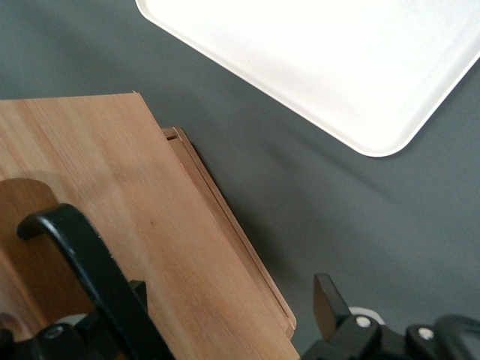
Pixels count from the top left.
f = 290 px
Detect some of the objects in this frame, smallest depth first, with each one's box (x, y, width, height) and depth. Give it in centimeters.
1. wooden box: [0, 94, 298, 265], 15.9 cm
2. white plastic tray: [136, 0, 344, 157], 28.1 cm

